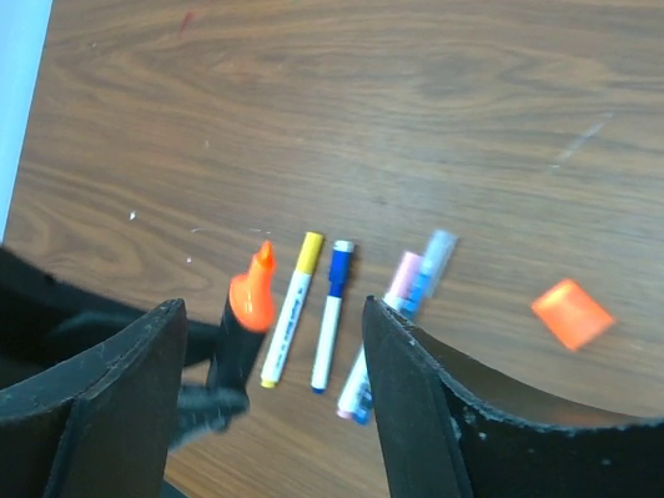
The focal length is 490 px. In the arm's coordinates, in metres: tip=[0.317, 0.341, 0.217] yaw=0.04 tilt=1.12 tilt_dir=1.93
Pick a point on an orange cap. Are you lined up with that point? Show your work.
Orange cap: pixel (249, 292)
Where the gripper would land if lowered vertically: (448, 316)
Error right in the picture: about -0.021 m
Error up in the picture: about 0.007 m
Picture right, in the arm's axes = (cos(yaw), sin(yaw)) = (cos(0.04), sin(0.04)) = (0.999, 0.040)
Picture up, in the arm's axes = (-sin(yaw), cos(yaw)) = (-0.040, 0.999)
Move = error right * picture right + error up * picture up = -0.021 * (0.999, 0.040) + 0.007 * (-0.040, 0.999) = (-0.021, 0.006) m
New position = tip + move = (0.317, 0.341) + (-0.021, 0.006) = (0.296, 0.347) m
Distance to move = sqrt((-0.021)^2 + 0.006^2) = 0.022 m
Lined up (within 0.02 m)? 0.022 >= 0.02, so no
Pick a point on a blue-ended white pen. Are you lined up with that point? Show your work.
Blue-ended white pen: pixel (343, 249)
Where the gripper would land if lowered vertically: (448, 316)
Error right in the picture: about -0.065 m
Error up in the picture: about 0.048 m
Picture right, in the arm's axes = (cos(yaw), sin(yaw)) = (cos(0.04), sin(0.04)) = (0.999, 0.040)
Picture up, in the arm's axes = (-sin(yaw), cos(yaw)) = (-0.040, 0.999)
Move = error right * picture right + error up * picture up = -0.065 * (0.999, 0.040) + 0.048 * (-0.040, 0.999) = (-0.067, 0.045) m
New position = tip + move = (0.317, 0.341) + (-0.067, 0.045) = (0.250, 0.386) m
Distance to move = sqrt((-0.067)^2 + 0.045^2) = 0.081 m
Lined up (within 0.02 m)? 0.081 >= 0.02, so no
